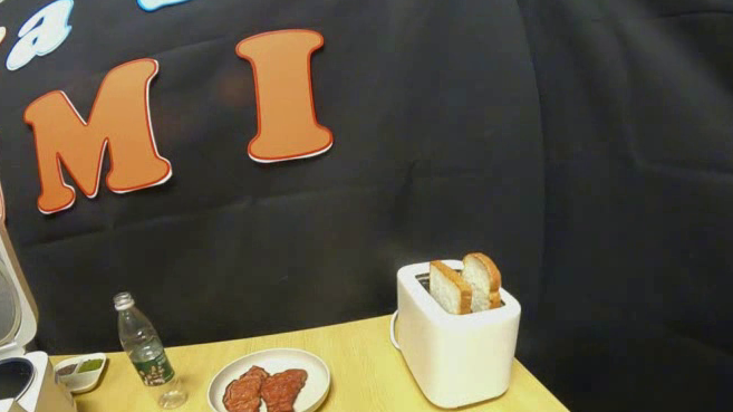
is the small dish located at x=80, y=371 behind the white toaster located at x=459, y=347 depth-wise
Yes.
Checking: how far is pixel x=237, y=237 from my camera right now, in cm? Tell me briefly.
In camera coordinates, pixel x=237, y=237 has a depth of 65.8 cm.
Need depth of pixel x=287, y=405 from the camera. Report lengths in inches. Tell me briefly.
The distance from the camera to pixel x=287, y=405 is 16.2 in.
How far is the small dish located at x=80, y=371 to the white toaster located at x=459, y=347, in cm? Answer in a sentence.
The distance separating the small dish located at x=80, y=371 and the white toaster located at x=459, y=347 is roughly 77.6 cm.
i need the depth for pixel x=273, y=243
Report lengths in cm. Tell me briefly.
Pixel x=273, y=243 appears at a camera distance of 67.4 cm.
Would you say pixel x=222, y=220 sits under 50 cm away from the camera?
No.
